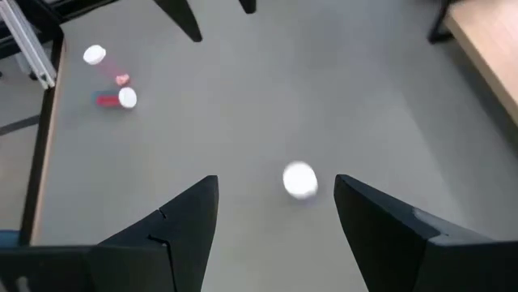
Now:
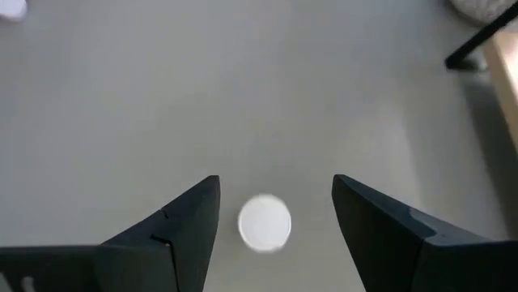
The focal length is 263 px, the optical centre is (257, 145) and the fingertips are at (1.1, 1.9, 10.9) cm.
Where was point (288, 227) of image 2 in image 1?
[315, 180]
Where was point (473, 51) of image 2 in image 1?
[442, 24]
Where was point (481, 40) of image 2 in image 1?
[443, 14]
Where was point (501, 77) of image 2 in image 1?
[466, 41]
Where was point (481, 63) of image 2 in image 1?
[452, 33]
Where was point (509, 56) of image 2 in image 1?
[469, 24]
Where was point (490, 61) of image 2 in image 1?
[454, 30]
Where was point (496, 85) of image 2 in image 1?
[465, 48]
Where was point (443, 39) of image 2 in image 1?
[422, 21]
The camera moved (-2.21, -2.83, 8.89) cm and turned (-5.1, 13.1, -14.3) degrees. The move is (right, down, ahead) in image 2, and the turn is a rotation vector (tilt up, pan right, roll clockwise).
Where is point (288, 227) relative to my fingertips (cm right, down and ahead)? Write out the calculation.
Same point in image 1: (315, 180)
Lens distortion: small
Without the rotation = (315, 180) rotated by (5.1, -13.1, 14.3) degrees = (247, 162)
Parallax in y = 162 - 227 = -65 px
Pixels from centre = 162 - 145 = 17 px
Depth = (focal length · move down - pixels from centre · move ahead) / parallax = (263 · (-2.83) - 17 · 8.89) / (-65) = (-744.29 - 151.13) / (-65) = -895.42 / (-65) = 13.8 cm
Right of the camera = (x - centre x) · depth / focal length = (288 - 257) · 13.8 / 263 = 1.6 cm
Down from the camera = (y - centre y) · depth / focal length = (227 - 145) · 13.8 / 263 = 4.3 cm
From the fingertips = (right, down, depth) - fingertips = (1.6, 4.3, 13.8) - (1.1, 1.9, 10.9) = (0.5, 2.4, 2.9) cm
Between the fingers? no
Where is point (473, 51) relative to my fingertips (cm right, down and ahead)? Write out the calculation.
Same point in image 1: (442, 24)
Lens distortion: small
Without the rotation = (442, 24) rotated by (5.1, -13.1, 14.3) degrees = (392, 51)
Parallax in x = 392 - 473 = -81 px
Pixels from centre = 392 - 257 = 135 px
Depth = (focal length · move right - pixels from centre · move ahead) / parallax = (263 · (-2.21) - 135 · 8.89) / (-81) = (-581.23 - 1200.15) / (-81) = -1781.38 / (-81) = 22.0 cm
Right of the camera ≈ 18.3 cm
Down from the camera ≈ -8.0 cm
From the fingertips = (right, down, depth) - fingertips = (18.3, -8.0, 22.0) - (1.1, 1.9, 10.9) = (17.2, -9.9, 11.1) cm
Between the fingers? no
